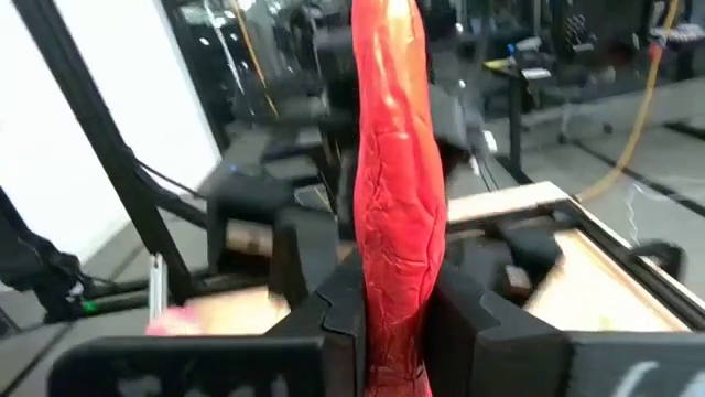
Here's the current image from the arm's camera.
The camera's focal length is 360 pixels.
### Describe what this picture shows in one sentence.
A dark gripper holds a long, wrinkled red object that looks like a pepper upright in front of a blurry indoor workspace with equipment and cables.

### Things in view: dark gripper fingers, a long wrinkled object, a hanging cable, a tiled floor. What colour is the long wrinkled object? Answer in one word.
Red

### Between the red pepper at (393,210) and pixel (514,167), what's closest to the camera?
red pepper at (393,210)

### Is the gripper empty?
No, there is something held between its fingers.

